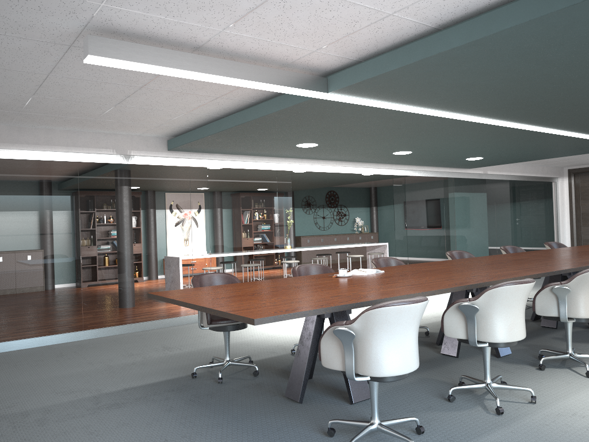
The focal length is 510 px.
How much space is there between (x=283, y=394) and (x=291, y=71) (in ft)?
7.22

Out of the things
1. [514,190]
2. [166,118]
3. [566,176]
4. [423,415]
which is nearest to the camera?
[423,415]

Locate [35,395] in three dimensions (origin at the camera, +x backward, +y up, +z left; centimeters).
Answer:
(-357, -122, 181)

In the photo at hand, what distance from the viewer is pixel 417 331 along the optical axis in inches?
98.9

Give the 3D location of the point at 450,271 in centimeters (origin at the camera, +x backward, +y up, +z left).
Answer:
(-410, -41, -126)

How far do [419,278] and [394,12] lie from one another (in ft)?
6.24

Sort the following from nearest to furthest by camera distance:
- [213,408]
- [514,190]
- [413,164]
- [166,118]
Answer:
[213,408], [166,118], [413,164], [514,190]

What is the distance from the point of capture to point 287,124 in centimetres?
456

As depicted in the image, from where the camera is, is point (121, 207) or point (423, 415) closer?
point (423, 415)

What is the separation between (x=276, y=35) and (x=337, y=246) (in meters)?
7.08

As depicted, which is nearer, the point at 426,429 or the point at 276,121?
the point at 426,429

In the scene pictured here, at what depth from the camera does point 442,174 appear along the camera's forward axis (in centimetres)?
892

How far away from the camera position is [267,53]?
315cm

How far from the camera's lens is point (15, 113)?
446cm

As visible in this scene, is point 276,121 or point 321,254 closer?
point 276,121

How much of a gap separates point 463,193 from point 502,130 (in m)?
4.10

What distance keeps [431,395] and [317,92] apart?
2134 millimetres

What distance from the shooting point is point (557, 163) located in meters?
10.4

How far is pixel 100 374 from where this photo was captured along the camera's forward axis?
4043 millimetres

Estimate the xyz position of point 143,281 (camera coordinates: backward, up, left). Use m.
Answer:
(-5.78, -0.69, 1.71)

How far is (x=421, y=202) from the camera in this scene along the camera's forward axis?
339 inches

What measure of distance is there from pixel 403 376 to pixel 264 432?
86 centimetres

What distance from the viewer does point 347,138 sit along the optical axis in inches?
214
